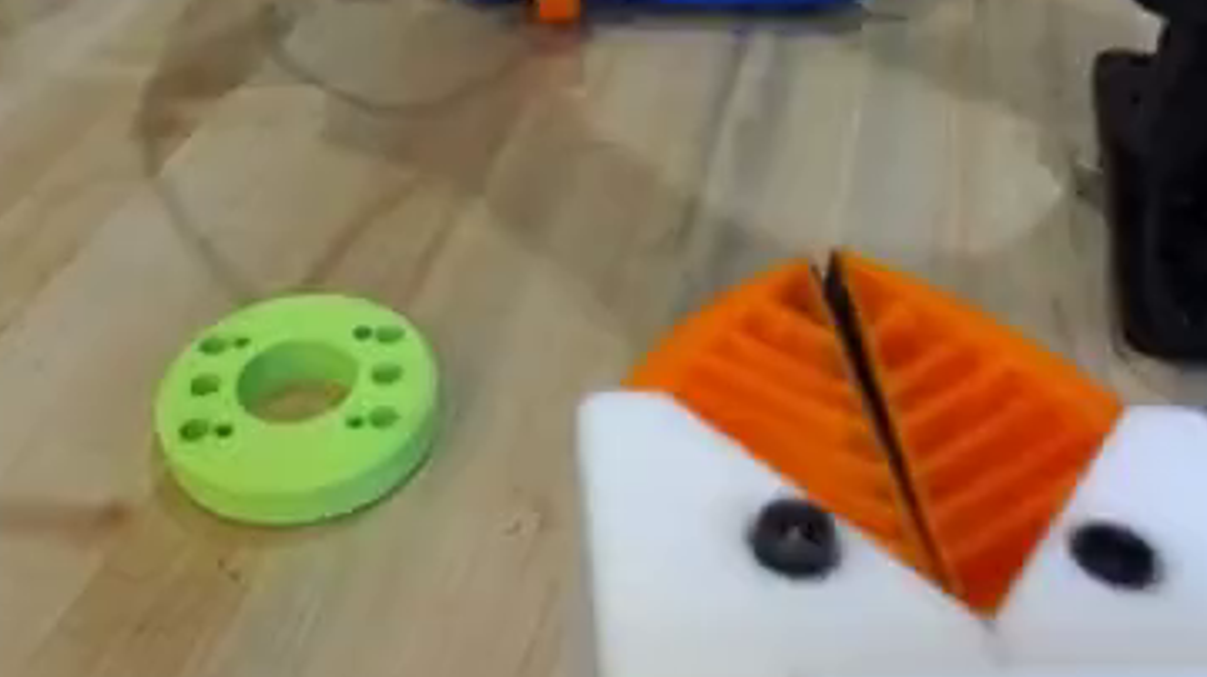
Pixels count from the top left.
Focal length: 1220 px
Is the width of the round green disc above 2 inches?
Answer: Yes.
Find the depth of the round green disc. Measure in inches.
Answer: 15.8
